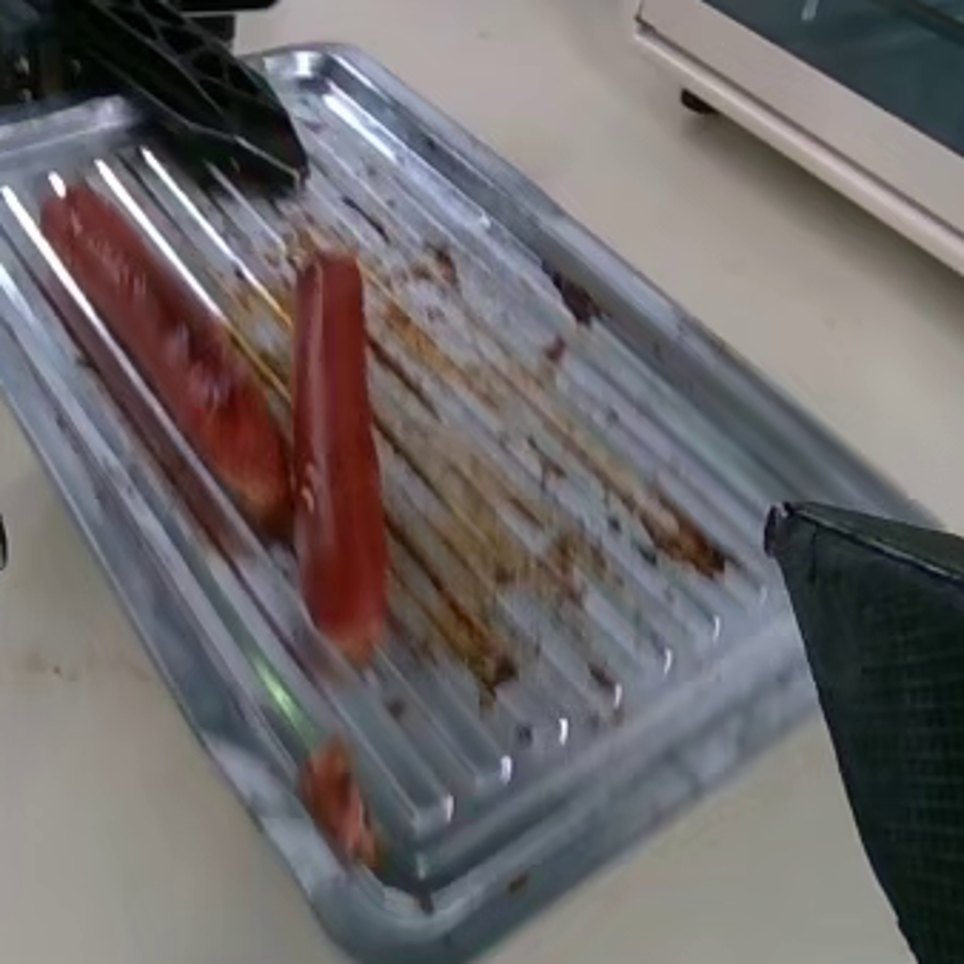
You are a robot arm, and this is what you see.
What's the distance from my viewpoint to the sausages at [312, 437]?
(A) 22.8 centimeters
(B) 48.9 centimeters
A
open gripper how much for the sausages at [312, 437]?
1.7 centimeters
